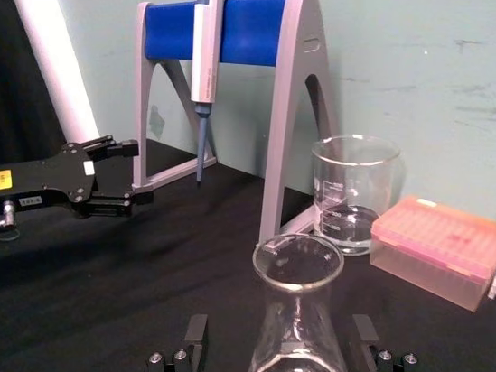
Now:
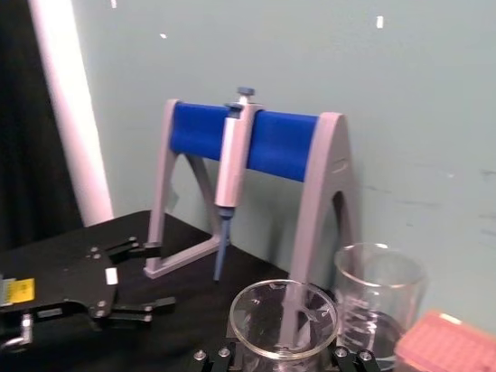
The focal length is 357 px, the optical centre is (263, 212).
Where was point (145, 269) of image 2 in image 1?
[133, 185]
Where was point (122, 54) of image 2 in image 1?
out of view
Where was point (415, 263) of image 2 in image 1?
[391, 148]
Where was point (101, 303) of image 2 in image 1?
[80, 190]
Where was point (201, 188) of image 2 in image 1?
[184, 105]
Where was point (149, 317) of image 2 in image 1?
[128, 202]
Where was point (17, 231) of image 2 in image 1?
hidden
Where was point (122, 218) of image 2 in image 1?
hidden
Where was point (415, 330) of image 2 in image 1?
[392, 213]
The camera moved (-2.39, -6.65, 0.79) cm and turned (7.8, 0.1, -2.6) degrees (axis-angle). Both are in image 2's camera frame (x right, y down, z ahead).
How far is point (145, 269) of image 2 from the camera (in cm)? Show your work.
In image 1: (133, 185)
Lens distortion: small
Corrected for the turn = (133, 185) rotated by (-7.8, -0.1, 2.6) degrees = (133, 228)
Parallax in y = 228 - 269 = -41 px
Pixels from centre = 228 - 212 = 16 px
Depth = (focal length * move down - pixels from centre * move ahead) / parallax = (357 * (-6.65) - 16 * 0.79) / (-41) = (-2374.05 - 12.64) / (-41) = -2386.69 / (-41) = 58.2 cm
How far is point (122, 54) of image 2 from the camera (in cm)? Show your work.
In image 1: out of view, so can't triangulate
Depth by eye ≈ 76.9 cm
